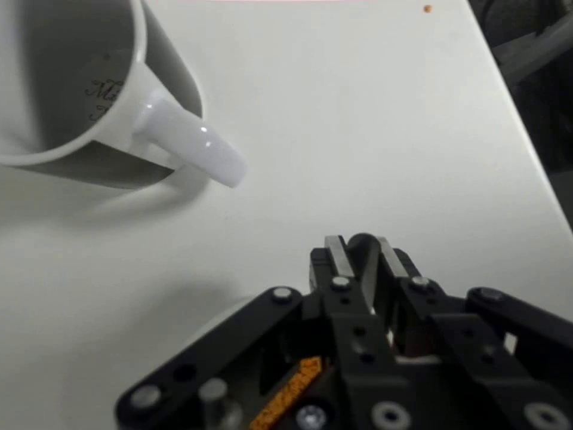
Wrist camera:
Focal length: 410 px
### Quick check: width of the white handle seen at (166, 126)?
17 mm

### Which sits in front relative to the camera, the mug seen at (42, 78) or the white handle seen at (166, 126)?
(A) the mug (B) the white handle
B

